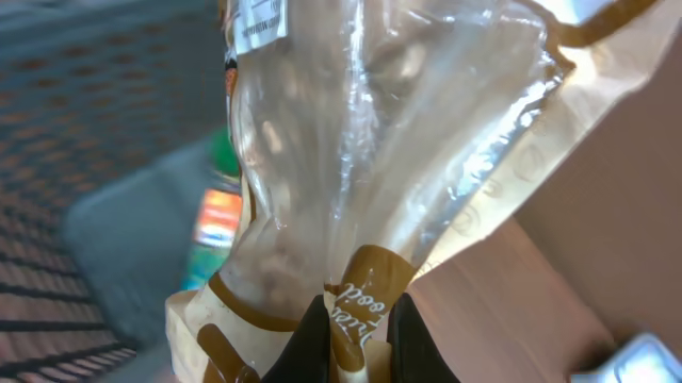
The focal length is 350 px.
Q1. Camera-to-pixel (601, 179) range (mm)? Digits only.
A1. 522

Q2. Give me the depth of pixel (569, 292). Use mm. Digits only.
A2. 616

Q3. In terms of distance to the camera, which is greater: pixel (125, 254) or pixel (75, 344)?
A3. pixel (125, 254)

